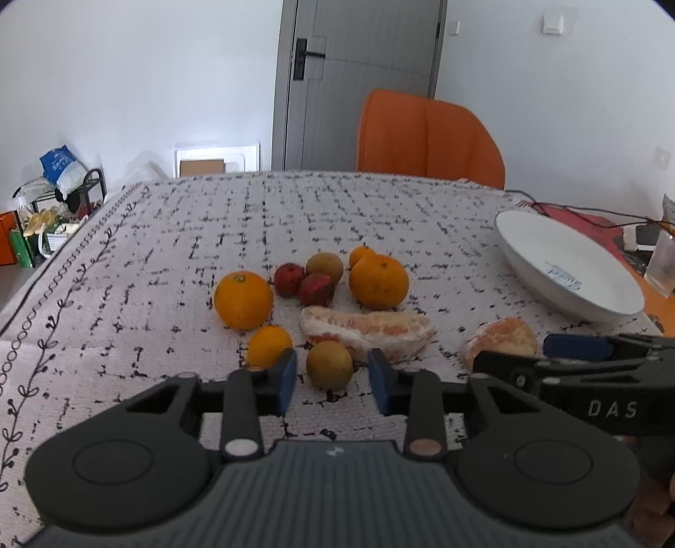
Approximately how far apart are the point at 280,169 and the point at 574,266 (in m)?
1.472

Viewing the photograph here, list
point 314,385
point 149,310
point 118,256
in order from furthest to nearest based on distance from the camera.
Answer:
point 118,256 → point 149,310 → point 314,385

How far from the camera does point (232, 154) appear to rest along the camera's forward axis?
1424 millimetres

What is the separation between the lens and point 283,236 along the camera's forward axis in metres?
0.282

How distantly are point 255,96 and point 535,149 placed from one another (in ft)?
4.122

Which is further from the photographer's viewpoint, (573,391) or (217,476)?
(573,391)

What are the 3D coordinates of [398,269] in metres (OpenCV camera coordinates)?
(0.042, -0.009, 0.210)

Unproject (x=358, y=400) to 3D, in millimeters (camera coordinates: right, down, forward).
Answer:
(12, 61, 156)

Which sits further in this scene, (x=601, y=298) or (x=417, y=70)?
(x=417, y=70)

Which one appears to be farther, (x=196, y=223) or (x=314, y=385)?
(x=196, y=223)

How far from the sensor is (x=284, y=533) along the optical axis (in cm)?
3.7

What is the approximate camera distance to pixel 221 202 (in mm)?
342

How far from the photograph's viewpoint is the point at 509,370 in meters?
0.133

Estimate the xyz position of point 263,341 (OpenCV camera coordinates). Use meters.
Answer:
(-0.038, 0.031, 0.162)

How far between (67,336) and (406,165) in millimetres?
724

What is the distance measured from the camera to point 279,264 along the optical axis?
0.796 ft

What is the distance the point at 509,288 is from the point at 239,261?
23.6 centimetres

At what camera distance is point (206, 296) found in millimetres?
206

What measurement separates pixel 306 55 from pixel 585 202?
4.389ft

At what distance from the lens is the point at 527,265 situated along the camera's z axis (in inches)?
9.11

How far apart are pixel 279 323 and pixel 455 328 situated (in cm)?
12.0

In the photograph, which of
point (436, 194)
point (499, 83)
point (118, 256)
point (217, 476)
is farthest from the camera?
point (499, 83)

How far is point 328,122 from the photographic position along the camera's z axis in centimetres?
144.8
